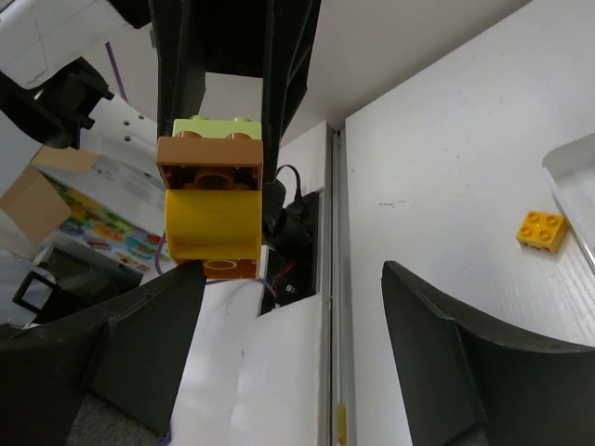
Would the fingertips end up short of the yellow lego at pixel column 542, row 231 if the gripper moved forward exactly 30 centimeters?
No

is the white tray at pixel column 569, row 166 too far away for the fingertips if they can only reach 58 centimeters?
No

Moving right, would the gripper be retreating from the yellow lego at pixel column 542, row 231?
No

